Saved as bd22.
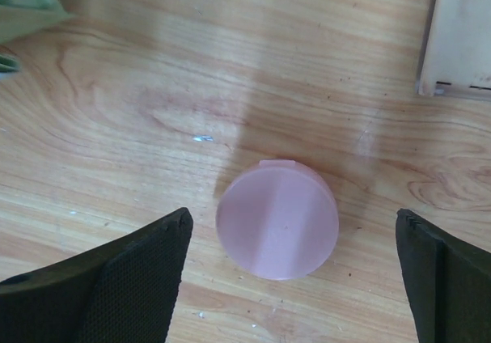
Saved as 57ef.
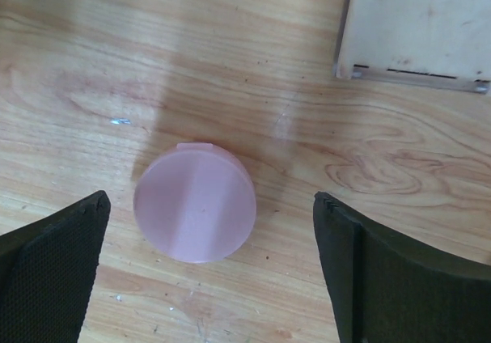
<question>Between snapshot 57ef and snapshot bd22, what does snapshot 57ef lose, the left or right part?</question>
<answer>Left.</answer>
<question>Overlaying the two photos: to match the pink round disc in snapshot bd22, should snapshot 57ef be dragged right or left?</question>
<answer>Right.</answer>
